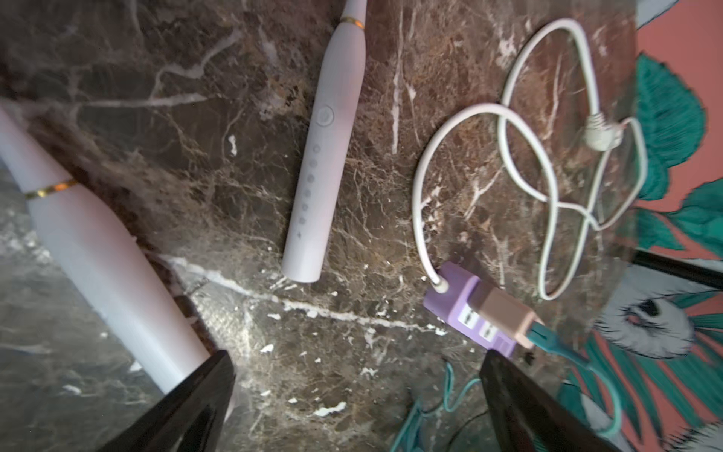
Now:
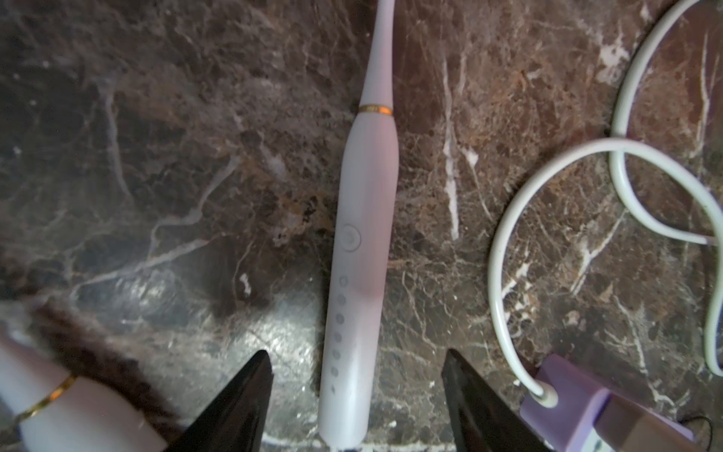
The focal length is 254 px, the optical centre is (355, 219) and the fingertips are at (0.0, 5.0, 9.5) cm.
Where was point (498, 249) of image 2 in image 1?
[421, 168]
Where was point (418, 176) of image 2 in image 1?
[374, 95]
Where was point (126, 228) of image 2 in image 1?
[134, 63]
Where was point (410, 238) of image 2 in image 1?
[363, 143]
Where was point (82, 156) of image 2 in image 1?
out of view
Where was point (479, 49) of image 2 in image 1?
[425, 10]
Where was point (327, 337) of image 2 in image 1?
[297, 198]
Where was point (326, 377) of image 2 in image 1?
[294, 226]
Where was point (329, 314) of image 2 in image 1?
[301, 178]
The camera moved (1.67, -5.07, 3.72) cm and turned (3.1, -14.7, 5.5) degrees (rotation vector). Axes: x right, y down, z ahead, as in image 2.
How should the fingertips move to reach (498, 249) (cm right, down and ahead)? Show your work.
Same point in image 1: (421, 168)
Lens distortion: small
With the camera's turn undone = (421, 168) rotated by (-3.1, 14.7, -5.5) degrees = (491, 168)
Disparity in y = 168 − 249 = -81 px
Pixels from centre = 168 − 219 = -51 px
Depth = (focal length × move down − pixels from centre × move ahead) / disparity = (254 × (-5.07) − (-51) × 3.72) / (-81) = (-1287.78 − (-189.72)) / (-81) = -1098.06 / (-81) = 13.6 cm
Right of the camera = (x − centre x) × depth / focal length = (498 − 355) × 13.6 / 254 = 7.7 cm
Down from the camera = (y − centre y) × depth / focal length = (249 − 219) × 13.6 / 254 = 1.6 cm
Offset = (right, down, depth) − fingertips = (7.7, 1.6, 13.6) − (0.0, 5.0, 9.5) = (7.7, -3.4, 4.1) cm
Between the fingers? no
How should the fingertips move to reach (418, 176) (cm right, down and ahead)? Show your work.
Same point in image 1: (374, 95)
Lens distortion: small, but non-square pixels can throw off triangulation
Depth ≈ 12.7 cm
Right of the camera ≈ 3.2 cm
Down from the camera ≈ -2.0 cm
Offset = (right, down, depth) − fingertips = (3.2, -2.0, 12.7) − (0.0, 5.0, 9.5) = (3.2, -7.0, 3.2) cm
Between the fingers? no
